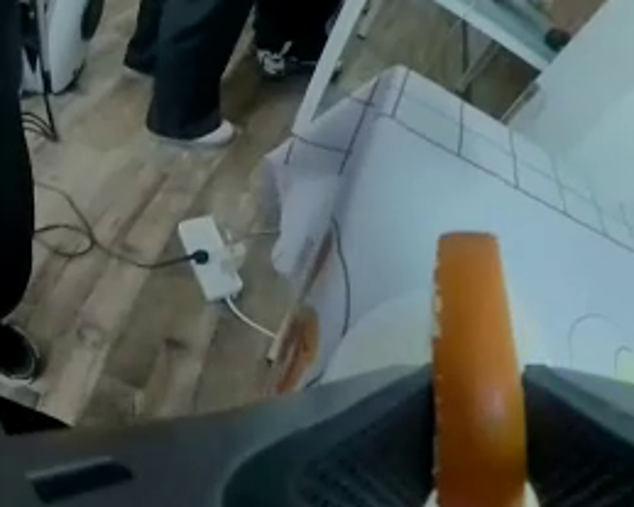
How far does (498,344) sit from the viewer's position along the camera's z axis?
9.1 cm

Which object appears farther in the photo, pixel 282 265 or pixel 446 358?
pixel 282 265

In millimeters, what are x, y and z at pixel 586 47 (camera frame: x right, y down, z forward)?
(616, -501, 634)

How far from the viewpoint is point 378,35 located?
2086mm

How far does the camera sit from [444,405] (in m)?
0.091

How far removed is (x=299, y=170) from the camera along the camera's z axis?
0.471 meters

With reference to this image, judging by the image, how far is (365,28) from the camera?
2043 millimetres

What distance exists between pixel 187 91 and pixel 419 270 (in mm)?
990

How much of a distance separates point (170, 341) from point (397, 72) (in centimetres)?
79.6

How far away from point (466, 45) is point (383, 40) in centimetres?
87.1

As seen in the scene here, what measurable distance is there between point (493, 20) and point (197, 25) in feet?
2.602

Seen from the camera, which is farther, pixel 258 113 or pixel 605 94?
pixel 258 113

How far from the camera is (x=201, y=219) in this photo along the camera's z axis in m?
1.054

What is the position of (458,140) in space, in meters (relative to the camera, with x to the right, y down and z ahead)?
(0.125, -0.103, 0.313)

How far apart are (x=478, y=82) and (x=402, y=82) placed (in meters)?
1.969

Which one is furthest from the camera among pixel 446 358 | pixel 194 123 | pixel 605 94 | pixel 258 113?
pixel 258 113

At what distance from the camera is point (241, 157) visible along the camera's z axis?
123.3 centimetres

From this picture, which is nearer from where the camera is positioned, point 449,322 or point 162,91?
point 449,322

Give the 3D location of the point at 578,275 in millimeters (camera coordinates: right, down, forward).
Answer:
(222, 29, 270)

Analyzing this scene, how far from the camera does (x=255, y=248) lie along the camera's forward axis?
1.088 m

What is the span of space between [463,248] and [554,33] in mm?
1188

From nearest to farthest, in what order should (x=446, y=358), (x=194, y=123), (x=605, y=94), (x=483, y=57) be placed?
(x=446, y=358) < (x=605, y=94) < (x=194, y=123) < (x=483, y=57)

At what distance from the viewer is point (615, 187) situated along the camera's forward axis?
23.93 inches
